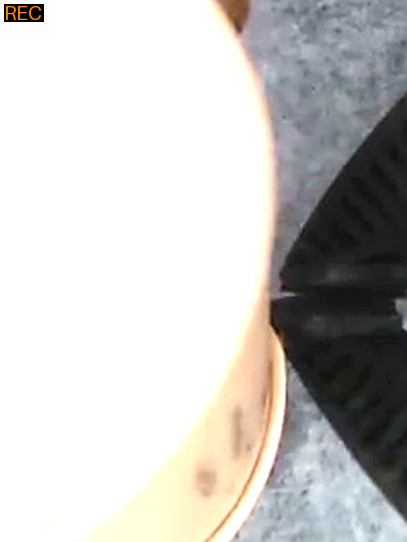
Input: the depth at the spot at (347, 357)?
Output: approx. 113 mm
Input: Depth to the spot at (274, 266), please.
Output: approx. 144 mm
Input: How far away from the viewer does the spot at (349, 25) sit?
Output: approx. 155 mm
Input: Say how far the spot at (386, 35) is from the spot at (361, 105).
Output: approx. 16 mm
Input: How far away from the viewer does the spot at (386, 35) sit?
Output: approx. 154 mm
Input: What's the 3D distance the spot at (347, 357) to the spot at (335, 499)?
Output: approx. 31 mm
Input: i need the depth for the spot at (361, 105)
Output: approx. 151 mm
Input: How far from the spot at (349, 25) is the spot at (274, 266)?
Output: approx. 50 mm
